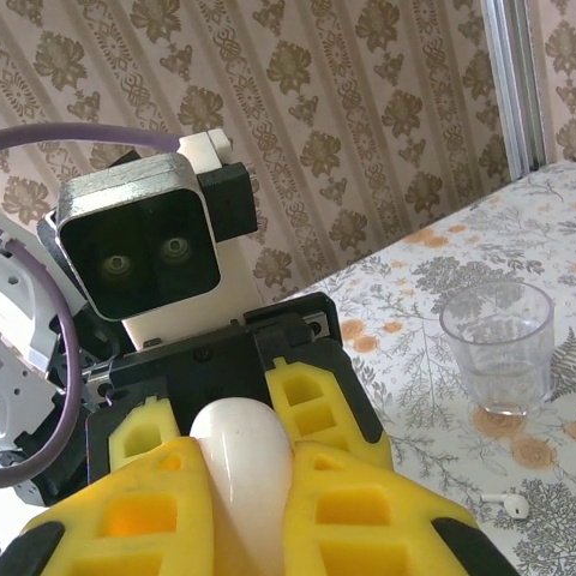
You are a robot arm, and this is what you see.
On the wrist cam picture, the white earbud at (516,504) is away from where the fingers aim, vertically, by 8.1in down.
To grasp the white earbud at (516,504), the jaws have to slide right.
